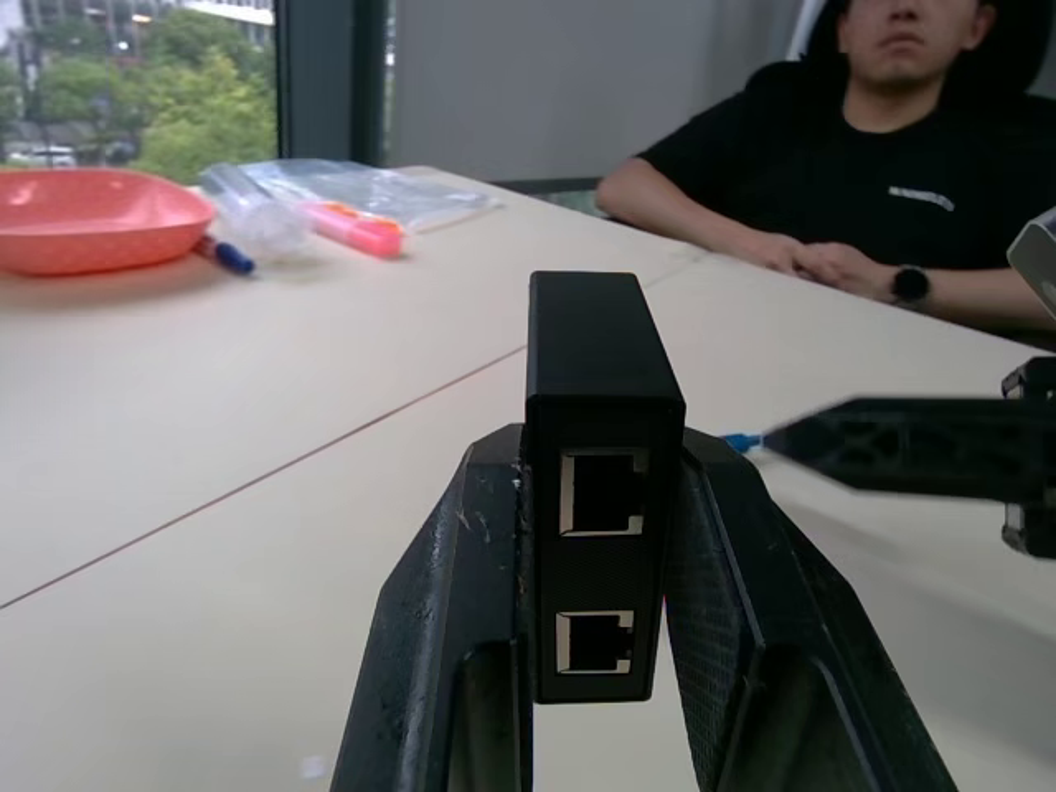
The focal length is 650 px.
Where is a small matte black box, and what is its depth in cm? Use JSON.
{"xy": [606, 408], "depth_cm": 7.8}
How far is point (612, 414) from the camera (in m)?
0.079
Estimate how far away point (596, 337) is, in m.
0.094
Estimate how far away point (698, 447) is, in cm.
8.3
